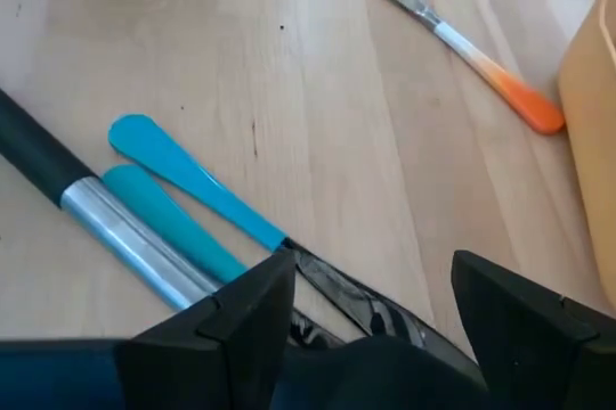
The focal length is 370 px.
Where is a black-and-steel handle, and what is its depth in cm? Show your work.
Position in the image: (48, 160)
Edges: (6, 158), (38, 123)
Apparent size = √((38 - 6)² + (158 - 123)²) = 47 px
True size ≈ 1.9 cm
Depth = focal length · true size / apparent size = 370 · 1.9 / 47 = 15.0 cm
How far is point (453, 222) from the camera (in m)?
0.18
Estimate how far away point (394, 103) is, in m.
0.21
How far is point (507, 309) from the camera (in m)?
0.08
